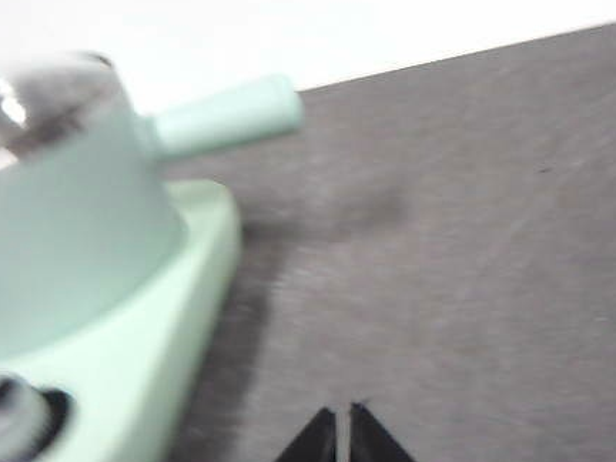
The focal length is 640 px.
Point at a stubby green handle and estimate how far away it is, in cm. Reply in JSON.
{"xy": [260, 109], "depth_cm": 32.6}
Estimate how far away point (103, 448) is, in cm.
23.7
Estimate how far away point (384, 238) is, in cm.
41.2
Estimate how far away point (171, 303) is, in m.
0.306
